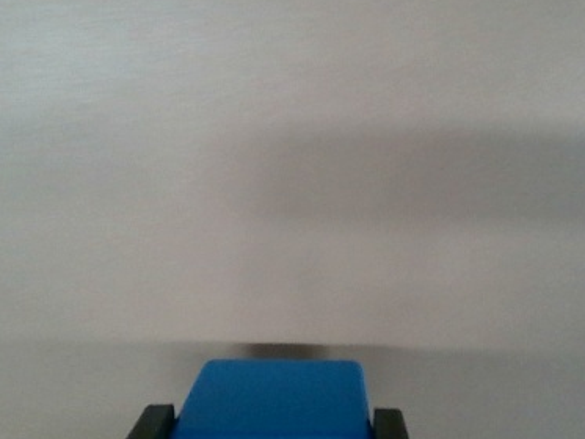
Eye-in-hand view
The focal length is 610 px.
Input: quick q: the spot at pixel column 94, row 380 under 10 centimetres from the cam?
(A) Yes (B) No
Output: B
Input: Determine the distance from the spot at pixel column 14, row 170 to the spot at pixel column 460, row 184.
(A) 15 centimetres (B) 7 centimetres (C) 3 centimetres (D) 31 centimetres
Output: A
Input: Let me know the depth of the spot at pixel column 14, row 170.
(A) 11 centimetres (B) 80 centimetres (C) 41 centimetres (D) 21 centimetres
Output: D
Input: So how far away from us is the spot at pixel column 102, row 66 in this picture?
(A) 20 centimetres (B) 8 centimetres (C) 31 centimetres (D) 13 centimetres
Output: A
Input: distance from camera to the spot at pixel column 460, row 184?
(A) 100 centimetres (B) 34 centimetres (C) 58 centimetres (D) 20 centimetres
Output: D
Input: From the camera, how far is the spot at pixel column 295, row 152?
(A) 33 centimetres (B) 7 centimetres (C) 12 centimetres (D) 20 centimetres
Output: D
